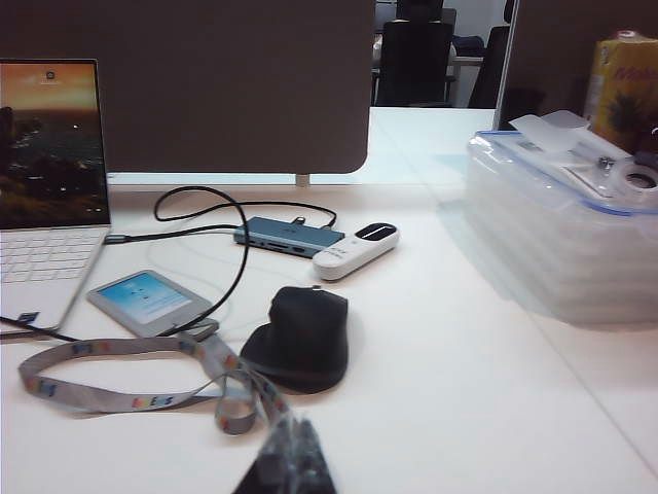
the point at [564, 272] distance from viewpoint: 16.2 in
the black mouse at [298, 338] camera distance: 13.4 in
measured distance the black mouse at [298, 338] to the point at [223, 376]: 2.3 in
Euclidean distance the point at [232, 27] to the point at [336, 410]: 21.0 in
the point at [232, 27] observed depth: 25.0 in
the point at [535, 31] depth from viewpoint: 25.9 in
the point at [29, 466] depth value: 10.7 in
